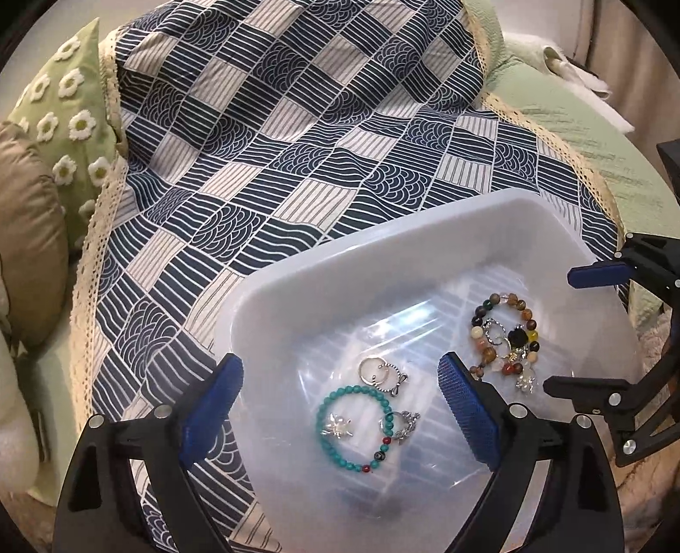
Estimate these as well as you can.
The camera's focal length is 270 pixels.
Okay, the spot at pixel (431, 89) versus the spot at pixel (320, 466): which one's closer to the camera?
spot at pixel (320, 466)
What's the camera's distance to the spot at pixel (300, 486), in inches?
4.5
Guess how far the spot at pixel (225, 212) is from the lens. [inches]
11.6
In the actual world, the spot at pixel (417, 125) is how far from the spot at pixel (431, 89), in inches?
5.2
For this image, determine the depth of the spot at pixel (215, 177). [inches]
13.4
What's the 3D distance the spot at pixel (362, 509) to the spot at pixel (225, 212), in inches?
12.9
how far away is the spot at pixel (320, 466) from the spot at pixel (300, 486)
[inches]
1.3
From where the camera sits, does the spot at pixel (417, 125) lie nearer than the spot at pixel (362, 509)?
No
